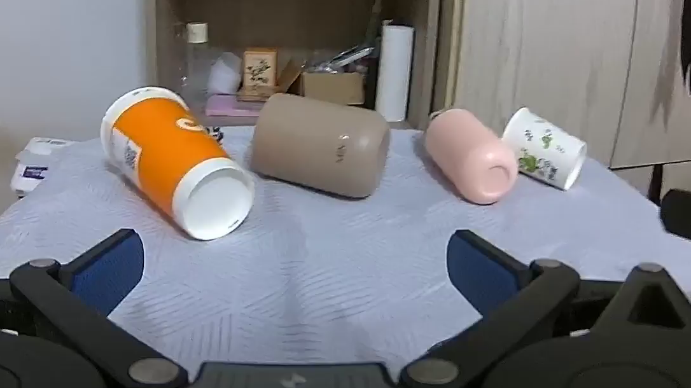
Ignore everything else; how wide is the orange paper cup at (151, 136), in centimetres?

6.7 cm wide.

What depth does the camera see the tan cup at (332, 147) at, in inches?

That's 14.8 in.

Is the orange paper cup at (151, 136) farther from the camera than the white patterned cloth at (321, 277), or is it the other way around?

The orange paper cup lies farther out.

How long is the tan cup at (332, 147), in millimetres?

It's about 111 mm long.

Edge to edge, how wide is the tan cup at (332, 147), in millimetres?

Best guess: 72 mm.

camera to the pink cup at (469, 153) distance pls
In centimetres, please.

The pink cup at (469, 153) sits about 38.4 cm away.

